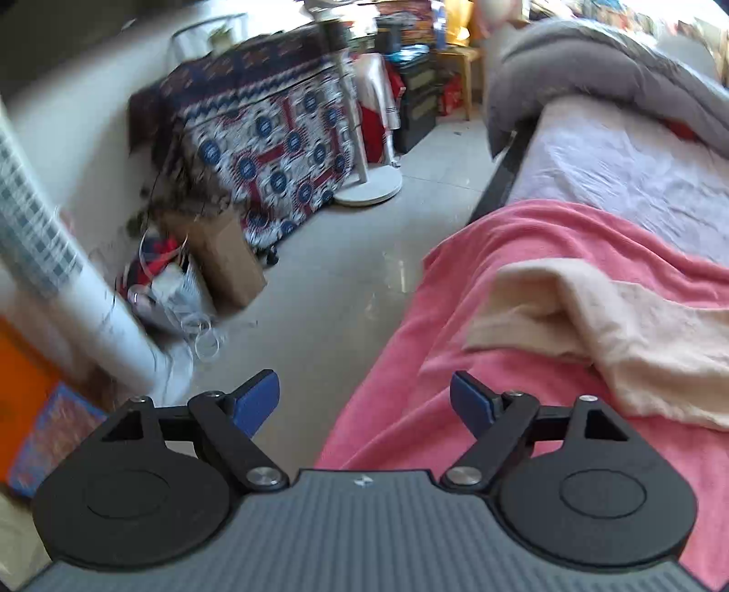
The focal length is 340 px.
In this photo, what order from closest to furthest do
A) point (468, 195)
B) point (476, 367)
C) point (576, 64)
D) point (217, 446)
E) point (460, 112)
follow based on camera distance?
point (217, 446)
point (476, 367)
point (576, 64)
point (468, 195)
point (460, 112)

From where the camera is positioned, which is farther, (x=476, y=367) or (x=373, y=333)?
(x=373, y=333)

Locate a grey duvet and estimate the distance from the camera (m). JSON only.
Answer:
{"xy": [592, 73], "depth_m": 0.469}

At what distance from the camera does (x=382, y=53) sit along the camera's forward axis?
3.658 ft

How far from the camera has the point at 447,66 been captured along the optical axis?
1.402 metres

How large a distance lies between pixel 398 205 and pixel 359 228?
0.594 feet

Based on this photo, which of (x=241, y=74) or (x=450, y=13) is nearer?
(x=241, y=74)

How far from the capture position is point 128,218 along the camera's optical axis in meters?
0.813

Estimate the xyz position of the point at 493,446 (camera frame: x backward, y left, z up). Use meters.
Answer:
(-0.068, -0.029, -0.035)

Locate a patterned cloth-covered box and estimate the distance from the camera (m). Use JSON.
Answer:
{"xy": [273, 150], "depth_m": 0.917}

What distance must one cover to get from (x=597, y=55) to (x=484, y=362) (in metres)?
0.724

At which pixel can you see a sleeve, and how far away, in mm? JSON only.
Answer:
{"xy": [546, 296], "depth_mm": 203}

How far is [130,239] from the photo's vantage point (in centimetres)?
81.7

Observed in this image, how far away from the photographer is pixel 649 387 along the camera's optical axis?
0.484 ft

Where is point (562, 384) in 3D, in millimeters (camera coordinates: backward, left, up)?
(-179, -122, -55)

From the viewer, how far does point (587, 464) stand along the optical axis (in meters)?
0.053

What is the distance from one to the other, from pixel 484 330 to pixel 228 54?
0.908 metres

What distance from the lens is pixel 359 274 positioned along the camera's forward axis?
3.281ft

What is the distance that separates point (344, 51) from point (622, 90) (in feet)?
2.762

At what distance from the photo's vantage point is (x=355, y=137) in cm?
111.9

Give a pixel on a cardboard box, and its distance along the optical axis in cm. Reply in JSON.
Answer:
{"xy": [228, 264], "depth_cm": 86.6}

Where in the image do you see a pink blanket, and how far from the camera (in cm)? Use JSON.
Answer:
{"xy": [478, 364], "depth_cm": 20.0}
